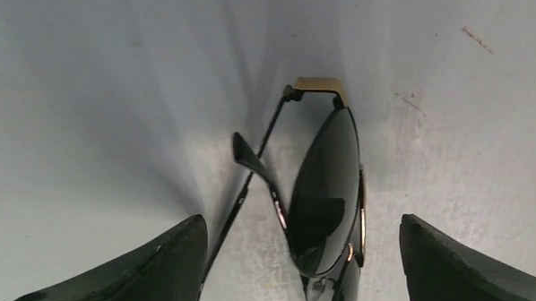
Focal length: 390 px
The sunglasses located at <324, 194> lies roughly three centimetres from the fingertips.
